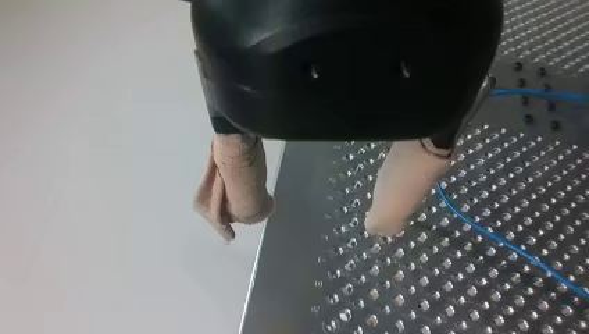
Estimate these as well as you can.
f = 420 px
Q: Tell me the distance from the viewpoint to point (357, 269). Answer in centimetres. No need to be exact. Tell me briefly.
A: Approximately 34 cm.
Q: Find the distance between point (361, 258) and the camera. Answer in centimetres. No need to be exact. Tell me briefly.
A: 35 cm, roughly.
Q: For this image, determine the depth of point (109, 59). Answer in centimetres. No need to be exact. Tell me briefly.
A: Estimated at 45 cm.
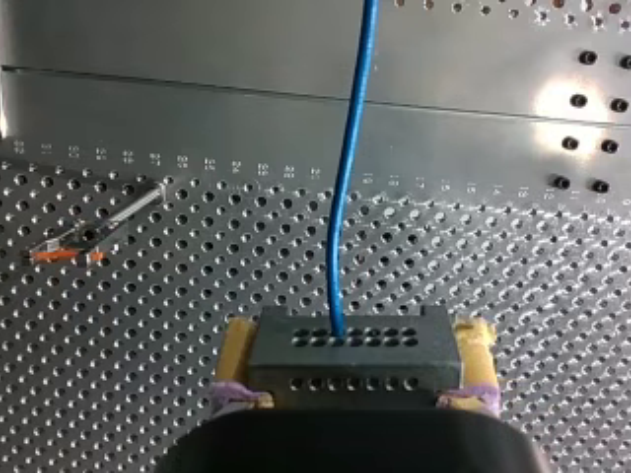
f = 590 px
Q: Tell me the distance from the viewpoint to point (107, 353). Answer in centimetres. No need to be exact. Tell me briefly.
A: Approximately 48 cm.
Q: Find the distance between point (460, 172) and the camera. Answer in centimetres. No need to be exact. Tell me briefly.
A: 42 cm, roughly.
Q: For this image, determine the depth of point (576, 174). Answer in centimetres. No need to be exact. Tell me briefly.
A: Estimated at 42 cm.
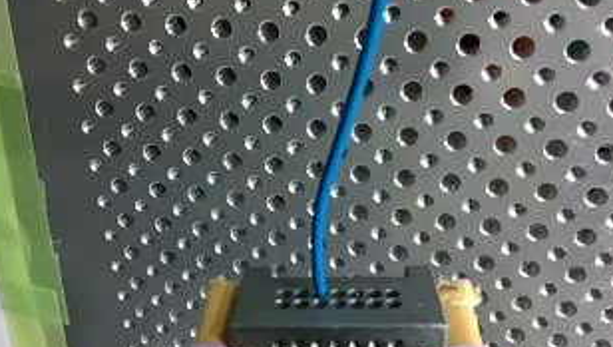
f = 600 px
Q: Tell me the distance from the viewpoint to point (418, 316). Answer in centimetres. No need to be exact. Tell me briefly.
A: Approximately 11 cm.
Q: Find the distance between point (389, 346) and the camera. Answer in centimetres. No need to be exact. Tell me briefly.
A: 10 cm, roughly.
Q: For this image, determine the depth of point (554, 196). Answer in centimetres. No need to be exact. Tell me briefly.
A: Estimated at 25 cm.
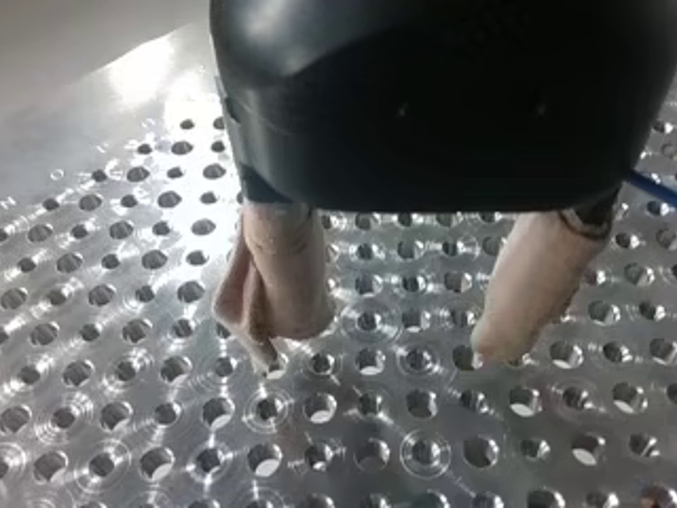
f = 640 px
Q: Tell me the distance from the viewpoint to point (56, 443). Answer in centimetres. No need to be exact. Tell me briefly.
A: Approximately 18 cm.
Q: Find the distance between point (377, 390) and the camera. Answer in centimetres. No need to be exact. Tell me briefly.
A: 18 cm, roughly.
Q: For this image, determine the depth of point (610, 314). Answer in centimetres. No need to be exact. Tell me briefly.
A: Estimated at 19 cm.
